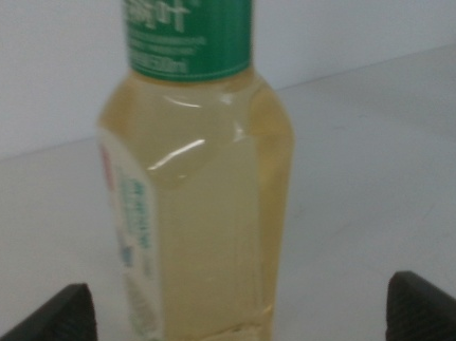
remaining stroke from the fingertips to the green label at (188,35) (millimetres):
105
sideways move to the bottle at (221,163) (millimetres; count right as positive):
-7
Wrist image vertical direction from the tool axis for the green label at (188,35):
up
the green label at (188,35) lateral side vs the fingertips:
left
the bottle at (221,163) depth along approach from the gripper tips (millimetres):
86
